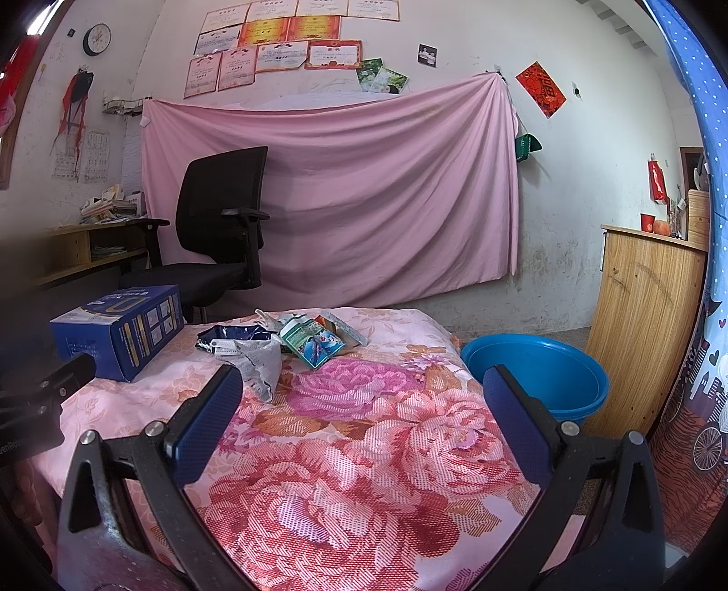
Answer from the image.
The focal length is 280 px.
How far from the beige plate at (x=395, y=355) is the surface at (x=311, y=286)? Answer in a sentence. I can't tell, because I don't see any beige plate.
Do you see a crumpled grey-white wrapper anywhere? Yes
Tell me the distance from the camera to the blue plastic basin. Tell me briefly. Somewhere near 447 millimeters.
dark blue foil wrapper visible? Yes
